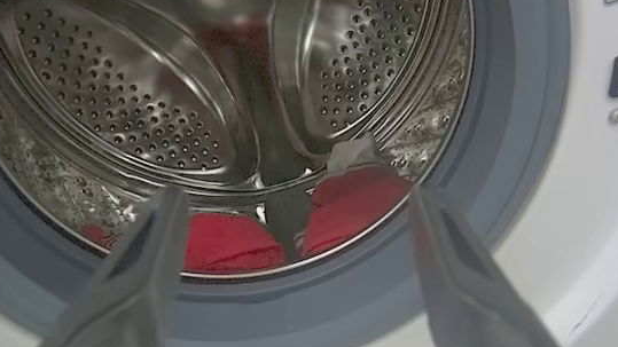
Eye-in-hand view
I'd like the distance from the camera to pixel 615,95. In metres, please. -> 0.293 metres
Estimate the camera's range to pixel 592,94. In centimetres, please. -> 29.3 centimetres
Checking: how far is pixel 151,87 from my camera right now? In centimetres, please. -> 71.2 centimetres
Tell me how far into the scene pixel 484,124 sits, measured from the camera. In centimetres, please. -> 32.2 centimetres
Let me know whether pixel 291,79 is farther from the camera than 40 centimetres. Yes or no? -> yes
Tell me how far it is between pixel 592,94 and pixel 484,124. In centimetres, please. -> 5.7 centimetres
